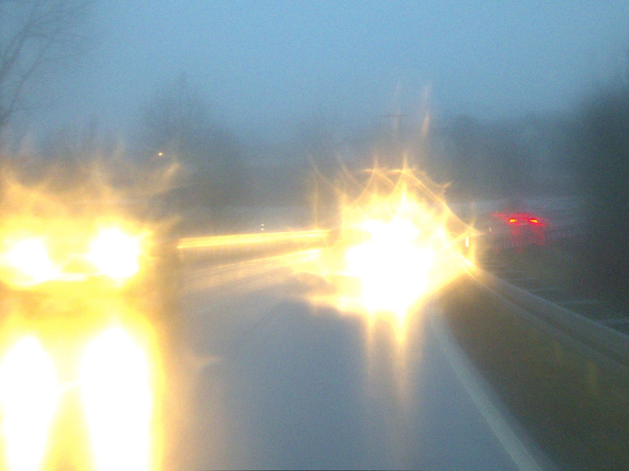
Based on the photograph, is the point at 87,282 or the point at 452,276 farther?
the point at 452,276

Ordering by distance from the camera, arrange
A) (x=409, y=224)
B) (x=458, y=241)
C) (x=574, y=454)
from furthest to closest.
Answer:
(x=409, y=224) > (x=458, y=241) > (x=574, y=454)

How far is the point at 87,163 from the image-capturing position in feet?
164

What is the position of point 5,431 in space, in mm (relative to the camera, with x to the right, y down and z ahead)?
(-2090, 1319, 9101)

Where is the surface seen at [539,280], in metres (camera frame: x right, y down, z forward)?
(2.58, 0.52, 15.52)

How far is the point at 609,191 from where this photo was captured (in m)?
38.3

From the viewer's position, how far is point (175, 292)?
20543 mm

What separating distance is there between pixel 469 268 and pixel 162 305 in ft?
25.0

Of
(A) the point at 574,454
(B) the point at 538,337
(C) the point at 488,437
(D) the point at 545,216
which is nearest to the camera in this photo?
(A) the point at 574,454

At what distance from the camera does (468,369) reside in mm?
13500

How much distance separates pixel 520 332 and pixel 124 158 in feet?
112

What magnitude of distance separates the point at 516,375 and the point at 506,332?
14.6 ft

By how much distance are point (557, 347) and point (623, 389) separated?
158 inches

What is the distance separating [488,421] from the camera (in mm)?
10182

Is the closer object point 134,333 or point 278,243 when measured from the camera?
point 134,333

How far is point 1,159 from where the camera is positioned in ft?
214

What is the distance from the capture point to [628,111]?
124ft

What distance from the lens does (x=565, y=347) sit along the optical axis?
13573 millimetres

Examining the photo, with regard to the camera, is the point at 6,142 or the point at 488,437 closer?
the point at 488,437

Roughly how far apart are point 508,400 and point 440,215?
14161 mm

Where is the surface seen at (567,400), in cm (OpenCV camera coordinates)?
(215, 140, 1147)

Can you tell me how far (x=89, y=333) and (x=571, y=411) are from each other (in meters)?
10.2

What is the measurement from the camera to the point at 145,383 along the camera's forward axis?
19735 mm
